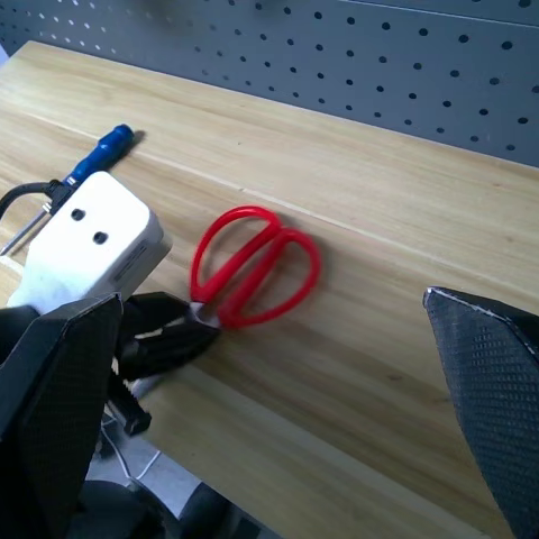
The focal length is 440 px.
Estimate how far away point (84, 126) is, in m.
0.434
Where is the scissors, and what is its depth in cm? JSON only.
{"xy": [276, 236], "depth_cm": 30.9}
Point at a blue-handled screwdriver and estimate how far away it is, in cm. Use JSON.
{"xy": [111, 146], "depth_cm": 38.8}
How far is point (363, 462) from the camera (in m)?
0.234
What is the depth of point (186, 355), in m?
0.276
